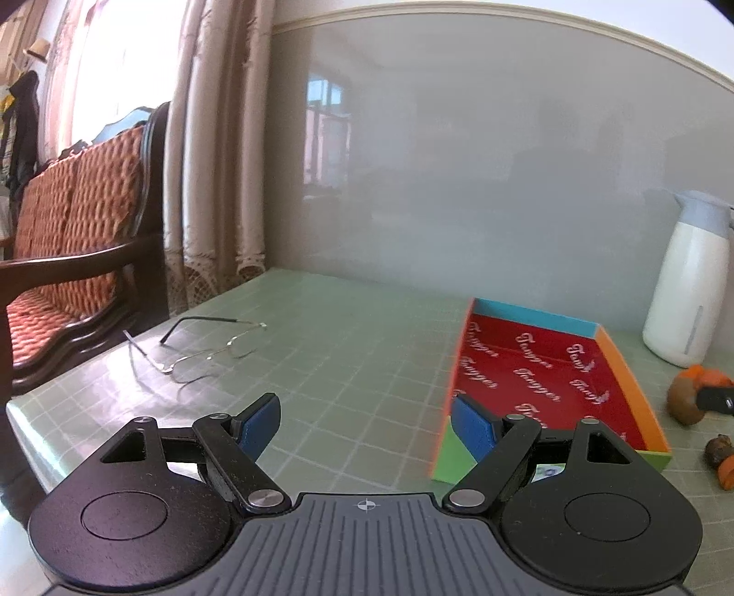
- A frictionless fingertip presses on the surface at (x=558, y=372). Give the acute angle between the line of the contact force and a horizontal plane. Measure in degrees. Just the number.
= 89
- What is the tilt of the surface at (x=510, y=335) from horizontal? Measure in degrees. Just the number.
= 82
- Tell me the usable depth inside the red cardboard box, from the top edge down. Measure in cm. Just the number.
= 5.2
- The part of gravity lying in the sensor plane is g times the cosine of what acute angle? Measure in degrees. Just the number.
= 20
